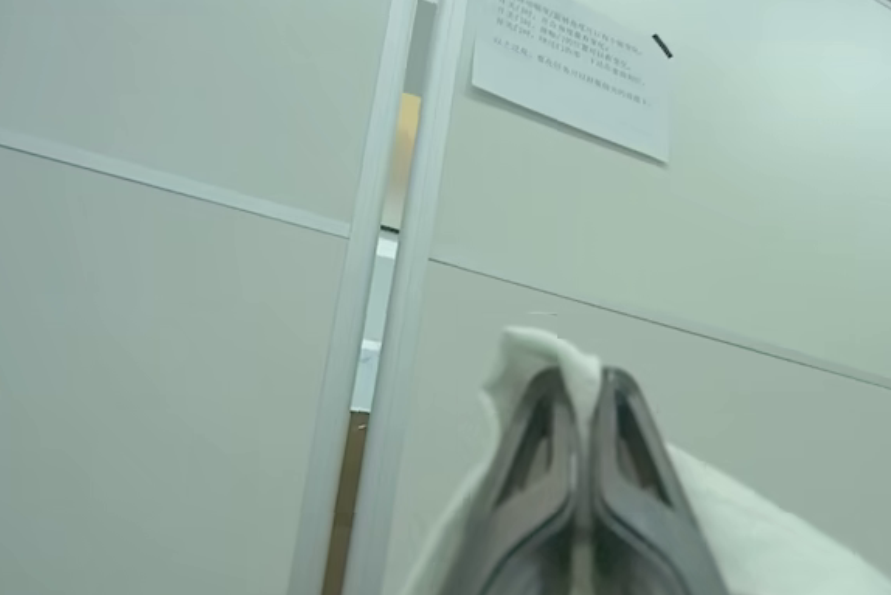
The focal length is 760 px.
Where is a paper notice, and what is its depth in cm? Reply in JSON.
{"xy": [572, 66], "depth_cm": 103.1}
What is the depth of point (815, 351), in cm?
115.4
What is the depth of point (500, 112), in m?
0.956
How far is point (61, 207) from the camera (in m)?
0.689
